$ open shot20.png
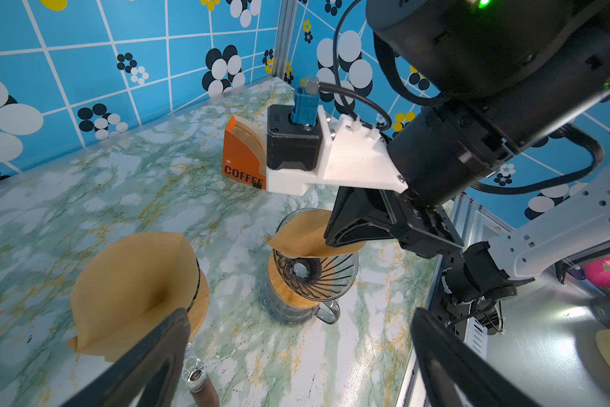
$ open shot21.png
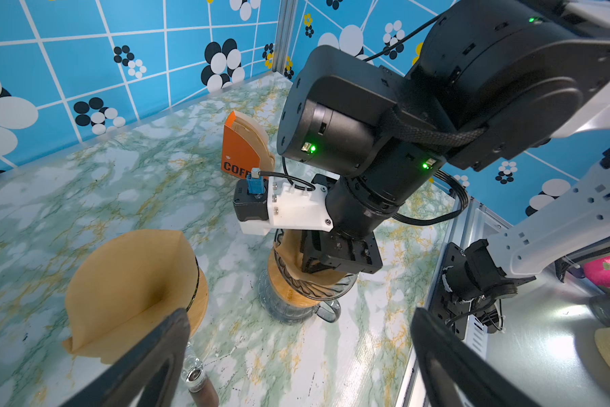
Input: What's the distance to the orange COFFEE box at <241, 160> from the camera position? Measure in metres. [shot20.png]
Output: 0.474
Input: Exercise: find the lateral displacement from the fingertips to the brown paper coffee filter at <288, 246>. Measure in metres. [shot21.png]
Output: left: 0.009
